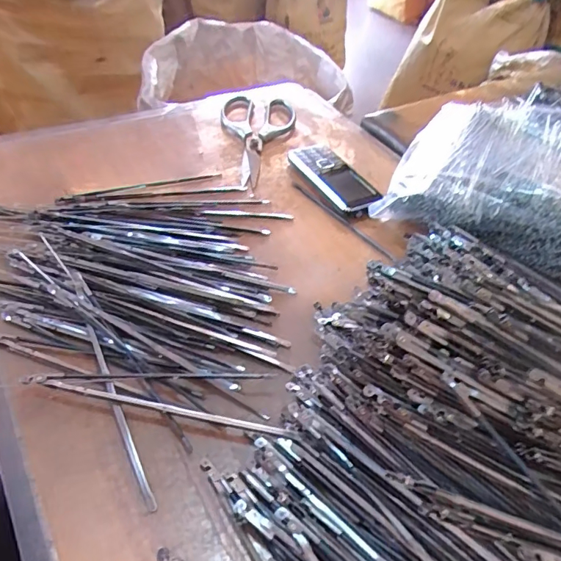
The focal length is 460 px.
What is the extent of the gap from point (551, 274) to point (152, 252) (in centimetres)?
36.6

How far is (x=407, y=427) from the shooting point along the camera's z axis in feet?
0.871

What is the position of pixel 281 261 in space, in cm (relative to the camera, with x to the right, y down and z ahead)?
(0.1, -1.8, 42.9)

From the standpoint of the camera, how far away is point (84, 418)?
0.313 m

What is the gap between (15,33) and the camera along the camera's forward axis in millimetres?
799

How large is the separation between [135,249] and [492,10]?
150.0 centimetres

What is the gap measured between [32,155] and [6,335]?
0.255m

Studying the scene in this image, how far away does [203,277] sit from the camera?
0.397 m

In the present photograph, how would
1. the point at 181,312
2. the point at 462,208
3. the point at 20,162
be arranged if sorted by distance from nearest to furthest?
the point at 181,312 → the point at 462,208 → the point at 20,162

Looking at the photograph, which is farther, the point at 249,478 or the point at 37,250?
the point at 37,250

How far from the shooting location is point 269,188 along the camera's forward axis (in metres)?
0.509

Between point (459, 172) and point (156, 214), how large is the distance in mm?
299

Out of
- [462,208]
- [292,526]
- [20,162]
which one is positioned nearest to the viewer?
[292,526]

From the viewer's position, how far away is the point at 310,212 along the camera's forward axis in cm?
48.8

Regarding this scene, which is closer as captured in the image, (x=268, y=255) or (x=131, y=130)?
(x=268, y=255)

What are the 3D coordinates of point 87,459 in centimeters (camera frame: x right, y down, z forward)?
(-12.2, 11.3, 29.3)

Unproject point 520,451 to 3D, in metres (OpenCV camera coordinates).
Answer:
(0.127, 0.090, 0.245)

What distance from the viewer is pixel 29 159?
513mm

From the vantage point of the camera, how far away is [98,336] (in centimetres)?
35.0

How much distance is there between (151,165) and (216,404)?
0.303 metres

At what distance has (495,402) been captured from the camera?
254 mm

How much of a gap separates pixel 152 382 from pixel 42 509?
3.82 inches

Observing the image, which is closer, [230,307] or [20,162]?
[230,307]
